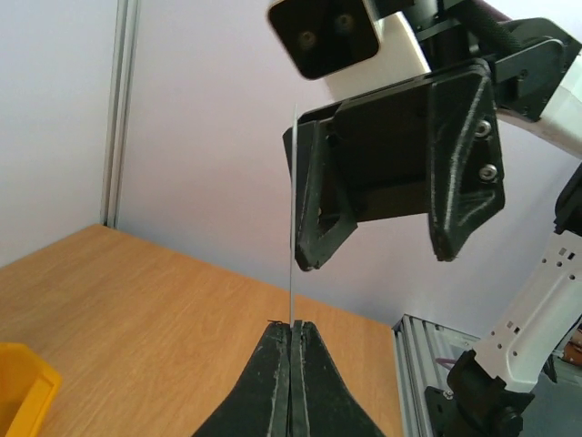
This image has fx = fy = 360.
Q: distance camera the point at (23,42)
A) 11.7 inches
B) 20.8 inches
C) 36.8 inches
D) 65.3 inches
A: B) 20.8 inches
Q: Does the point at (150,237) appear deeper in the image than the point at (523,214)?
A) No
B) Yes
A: B) Yes
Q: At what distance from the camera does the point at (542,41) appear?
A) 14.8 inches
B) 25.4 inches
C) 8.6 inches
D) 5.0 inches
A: C) 8.6 inches
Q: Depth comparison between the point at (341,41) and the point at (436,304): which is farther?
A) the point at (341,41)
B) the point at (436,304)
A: B) the point at (436,304)
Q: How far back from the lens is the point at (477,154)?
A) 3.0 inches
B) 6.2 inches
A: B) 6.2 inches
